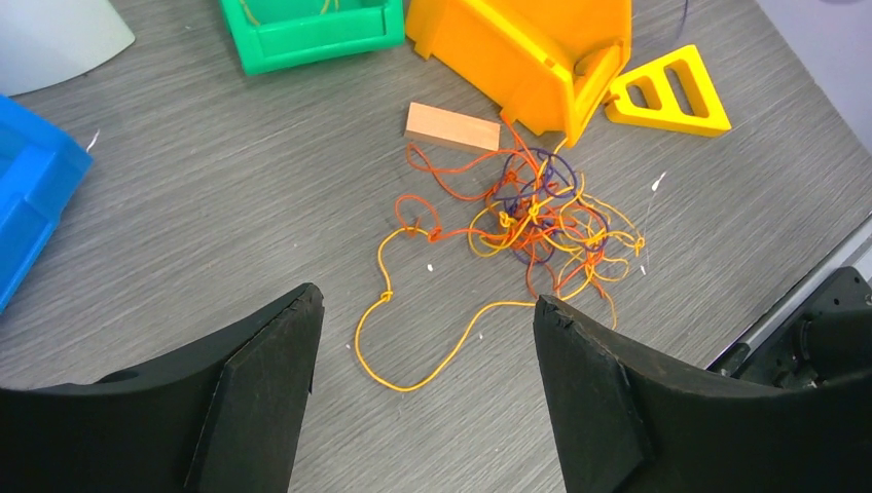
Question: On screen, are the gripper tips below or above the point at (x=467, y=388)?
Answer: above

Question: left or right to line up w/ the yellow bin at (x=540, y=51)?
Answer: right

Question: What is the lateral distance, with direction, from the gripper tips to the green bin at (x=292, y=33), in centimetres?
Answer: 9.4 cm to the left

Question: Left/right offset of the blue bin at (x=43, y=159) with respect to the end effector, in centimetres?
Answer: 20.2 cm to the left

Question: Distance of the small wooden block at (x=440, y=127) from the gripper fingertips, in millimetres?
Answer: 227 mm

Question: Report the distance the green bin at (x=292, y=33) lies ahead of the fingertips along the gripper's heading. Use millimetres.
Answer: 225 mm

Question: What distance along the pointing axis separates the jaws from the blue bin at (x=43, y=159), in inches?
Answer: 4.0 in

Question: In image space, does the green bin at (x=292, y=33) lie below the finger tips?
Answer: no

